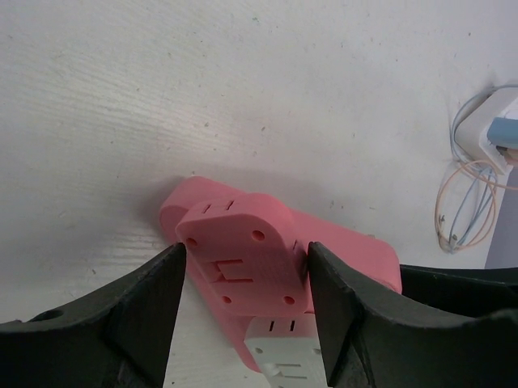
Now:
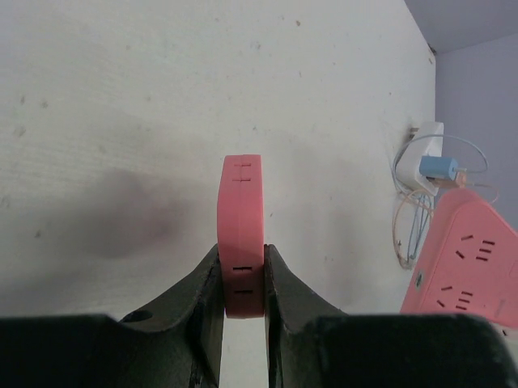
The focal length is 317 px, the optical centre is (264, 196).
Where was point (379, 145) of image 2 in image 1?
[438, 94]
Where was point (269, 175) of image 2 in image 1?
[268, 79]
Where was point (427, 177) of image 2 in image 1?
[498, 147]
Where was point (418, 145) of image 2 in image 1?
[495, 105]
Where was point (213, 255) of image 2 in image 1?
on the gripper
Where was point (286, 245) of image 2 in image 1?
[279, 168]
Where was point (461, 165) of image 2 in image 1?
out of view
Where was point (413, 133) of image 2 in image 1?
[492, 93]
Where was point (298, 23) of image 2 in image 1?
out of view
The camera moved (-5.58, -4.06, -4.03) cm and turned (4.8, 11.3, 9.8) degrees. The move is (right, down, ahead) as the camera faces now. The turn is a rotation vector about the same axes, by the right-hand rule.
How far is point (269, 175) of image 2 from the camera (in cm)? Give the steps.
Match in image 1: (268, 79)
Lens distortion: small
With the camera's turn undone = (268, 79) rotated by (-4.8, -11.3, -9.8) degrees = (188, 112)
Disparity in x = 188 - 269 = -81 px
Pixels from centre = 188 - 264 = -76 px
Depth = (focal length * move right - pixels from centre * move ahead) / disparity = (317 * (-5.58) - (-76) * (-4.03)) / (-81) = (-1768.86 - 306.28) / (-81) = -2075.14 / (-81) = 25.6 cm
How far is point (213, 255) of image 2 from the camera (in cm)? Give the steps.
Match in image 1: it moves with the camera, so can't triangulate
Depth ~ 12.5 cm
